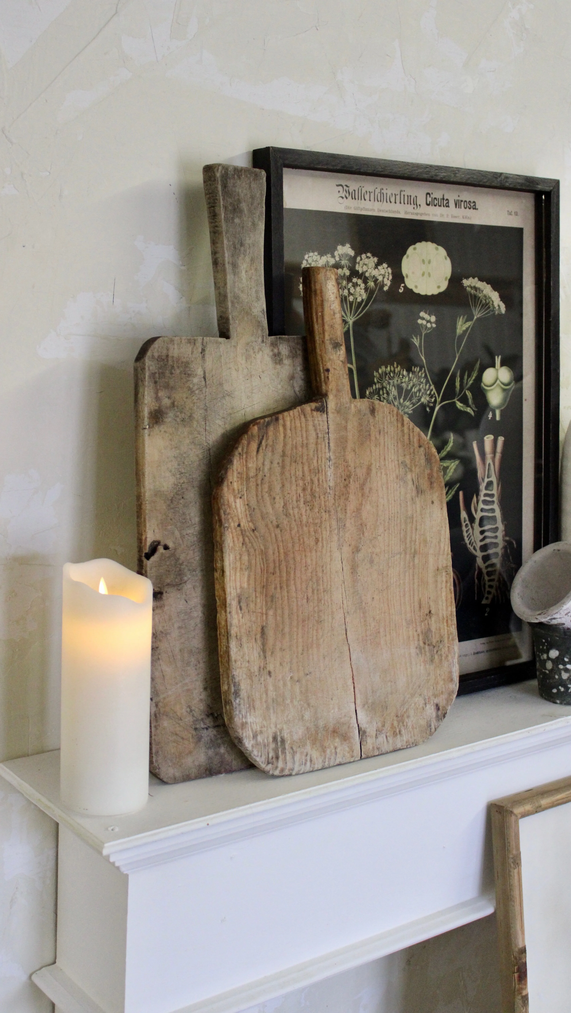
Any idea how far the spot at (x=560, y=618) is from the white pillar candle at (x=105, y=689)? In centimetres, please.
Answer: About 45 centimetres apart.
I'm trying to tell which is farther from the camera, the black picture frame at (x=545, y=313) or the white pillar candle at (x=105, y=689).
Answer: The black picture frame, it's more distant.
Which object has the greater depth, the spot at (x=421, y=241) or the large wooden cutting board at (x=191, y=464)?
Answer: The spot at (x=421, y=241) is farther.
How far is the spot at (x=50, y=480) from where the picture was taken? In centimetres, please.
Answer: Maybe 106 centimetres.
